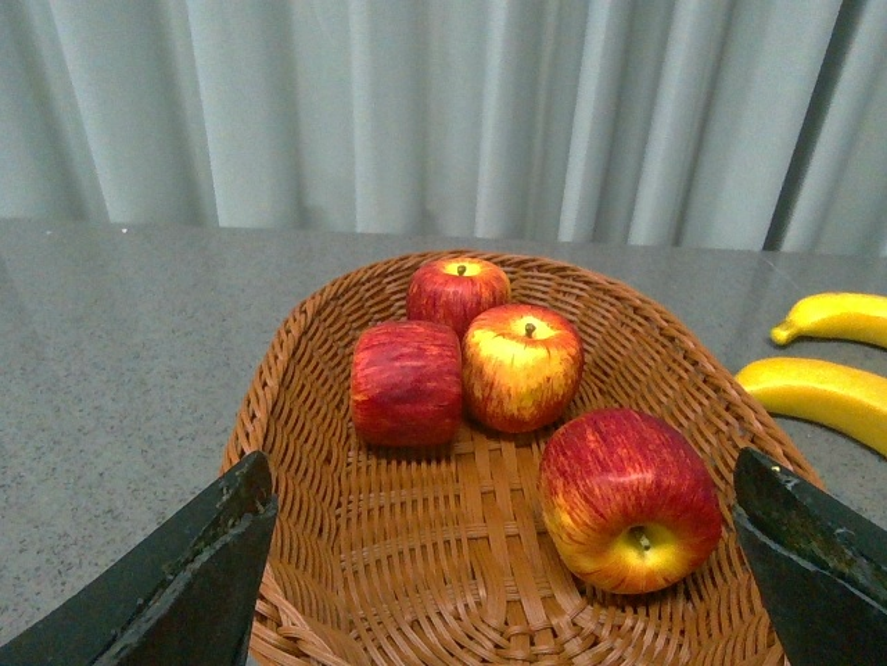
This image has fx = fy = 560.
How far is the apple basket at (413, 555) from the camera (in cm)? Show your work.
Physical size ≈ 23.7 cm
Edges: (223, 458), (803, 458)
Apparent size = 803 - 223 = 580 px
Depth = focal length × physical size / apparent size = 560 × 23.7 / 580 = 22.9 cm
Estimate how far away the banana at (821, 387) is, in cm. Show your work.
Physical size ≈ 4.0 cm
Edges: (809, 419), (831, 362)
Apparent size = √((831 - 809)² + (419 - 362)²) = 61 px
Depth = focal length × physical size / apparent size = 560 × 4.0 / 61 = 36.7 cm
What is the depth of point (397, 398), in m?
0.27
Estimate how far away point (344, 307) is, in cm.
37.1
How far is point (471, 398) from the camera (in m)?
0.31
